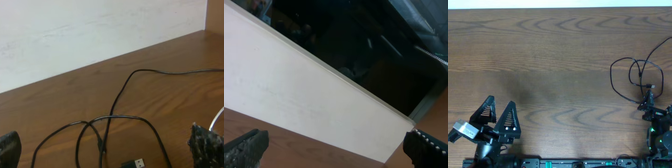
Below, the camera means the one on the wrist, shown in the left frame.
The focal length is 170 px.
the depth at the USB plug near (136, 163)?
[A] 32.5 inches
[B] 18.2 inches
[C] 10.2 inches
C
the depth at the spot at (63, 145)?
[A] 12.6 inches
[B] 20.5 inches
A
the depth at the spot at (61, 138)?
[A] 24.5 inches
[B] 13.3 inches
B
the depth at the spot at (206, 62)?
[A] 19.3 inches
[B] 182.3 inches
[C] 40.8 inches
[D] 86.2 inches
A
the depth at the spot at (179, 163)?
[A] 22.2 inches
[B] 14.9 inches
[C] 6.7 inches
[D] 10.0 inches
D
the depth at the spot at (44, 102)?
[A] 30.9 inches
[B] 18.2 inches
B
